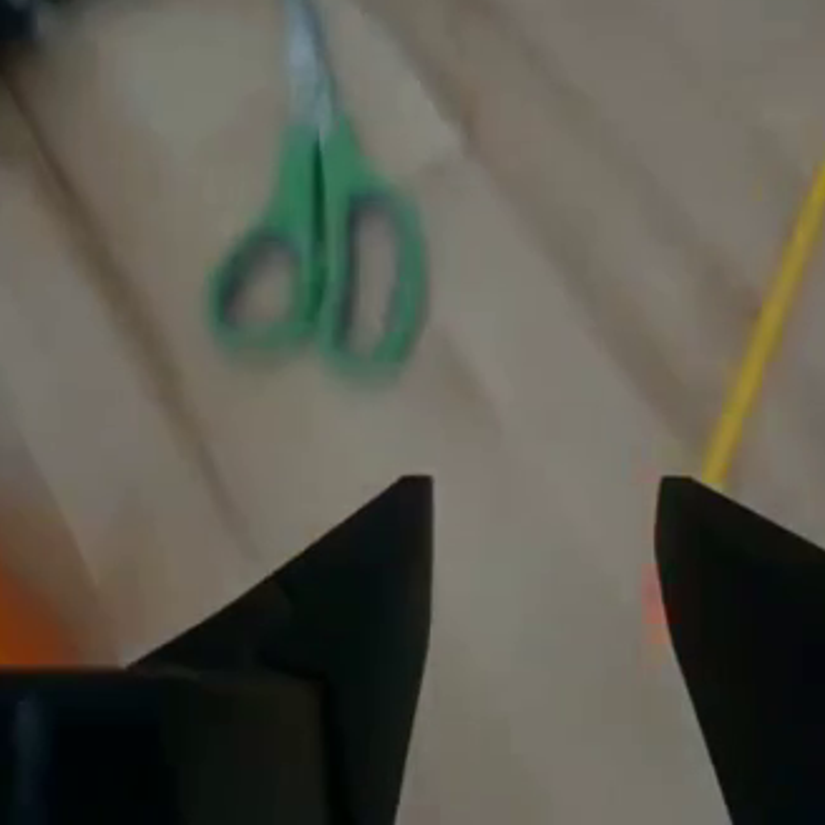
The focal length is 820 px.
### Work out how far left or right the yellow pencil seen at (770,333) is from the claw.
8.1 cm to the right

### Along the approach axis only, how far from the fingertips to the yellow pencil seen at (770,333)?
15.5 cm

